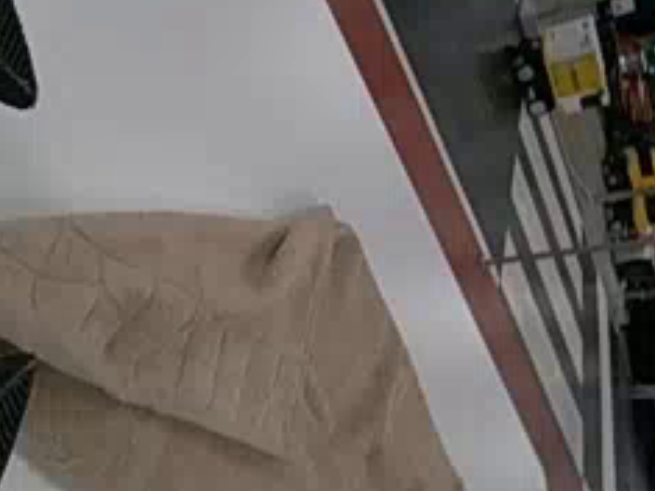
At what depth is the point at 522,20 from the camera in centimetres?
636.5

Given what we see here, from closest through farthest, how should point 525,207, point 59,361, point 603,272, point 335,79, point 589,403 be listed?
1. point 59,361
2. point 335,79
3. point 525,207
4. point 589,403
5. point 603,272

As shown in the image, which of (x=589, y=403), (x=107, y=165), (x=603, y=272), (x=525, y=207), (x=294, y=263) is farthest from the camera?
(x=603, y=272)

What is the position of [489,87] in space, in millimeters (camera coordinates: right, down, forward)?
(1211, -1199, 4695)

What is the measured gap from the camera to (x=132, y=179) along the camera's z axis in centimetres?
34.6

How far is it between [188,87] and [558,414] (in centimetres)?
505.6

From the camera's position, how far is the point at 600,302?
7668 millimetres

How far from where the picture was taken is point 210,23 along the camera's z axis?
16.98 inches

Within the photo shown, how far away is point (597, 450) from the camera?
596.4cm

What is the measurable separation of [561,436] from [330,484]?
4848 millimetres

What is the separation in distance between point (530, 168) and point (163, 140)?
538.2 centimetres

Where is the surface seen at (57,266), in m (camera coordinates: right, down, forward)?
(-0.137, 0.011, 0.293)

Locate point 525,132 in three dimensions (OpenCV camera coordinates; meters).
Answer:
(1.728, -1.003, 5.512)

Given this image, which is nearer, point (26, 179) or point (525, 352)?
point (26, 179)

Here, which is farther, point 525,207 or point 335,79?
point 525,207

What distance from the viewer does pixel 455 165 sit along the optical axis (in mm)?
3655

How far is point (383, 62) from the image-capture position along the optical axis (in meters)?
2.910

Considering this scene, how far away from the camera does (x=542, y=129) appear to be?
20.248ft

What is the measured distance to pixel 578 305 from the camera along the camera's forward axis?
6.331m

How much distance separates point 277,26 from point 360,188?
0.575 feet

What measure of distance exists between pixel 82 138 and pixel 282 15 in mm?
262

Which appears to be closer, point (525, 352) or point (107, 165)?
point (107, 165)

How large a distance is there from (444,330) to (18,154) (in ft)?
1.806
